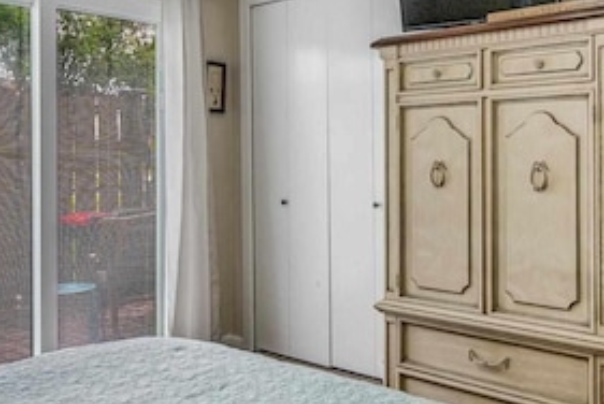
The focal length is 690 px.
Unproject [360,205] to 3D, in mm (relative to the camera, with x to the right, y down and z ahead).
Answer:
(324, 16, 3709)

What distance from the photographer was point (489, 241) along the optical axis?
250cm

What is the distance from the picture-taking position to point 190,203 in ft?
13.0

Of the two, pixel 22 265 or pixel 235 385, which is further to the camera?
pixel 22 265

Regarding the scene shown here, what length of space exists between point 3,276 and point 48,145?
65cm

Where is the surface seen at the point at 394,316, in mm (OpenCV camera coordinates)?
(387, 470, 2823)

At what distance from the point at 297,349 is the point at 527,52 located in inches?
92.0

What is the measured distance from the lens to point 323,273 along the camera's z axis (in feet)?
12.9

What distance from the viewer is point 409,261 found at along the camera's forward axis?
2780 mm

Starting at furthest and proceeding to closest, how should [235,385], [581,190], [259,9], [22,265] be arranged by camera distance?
[259,9] > [22,265] > [581,190] > [235,385]

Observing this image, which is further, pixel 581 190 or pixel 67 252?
pixel 67 252

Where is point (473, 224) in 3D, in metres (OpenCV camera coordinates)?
(0.65, 0.08, 2.55)

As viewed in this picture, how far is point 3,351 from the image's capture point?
136 inches

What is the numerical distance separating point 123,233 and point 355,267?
4.12 ft

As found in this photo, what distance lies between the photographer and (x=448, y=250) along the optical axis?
2636 millimetres

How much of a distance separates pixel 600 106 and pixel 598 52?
179 mm

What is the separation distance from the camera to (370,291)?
3681 millimetres

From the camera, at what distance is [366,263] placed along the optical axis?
3.69 meters

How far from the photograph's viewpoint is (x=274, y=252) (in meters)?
4.20

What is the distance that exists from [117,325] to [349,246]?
1298 millimetres

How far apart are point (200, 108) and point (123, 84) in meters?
0.43

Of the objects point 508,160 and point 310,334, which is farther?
point 310,334

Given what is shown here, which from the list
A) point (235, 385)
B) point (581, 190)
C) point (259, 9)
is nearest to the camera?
point (235, 385)
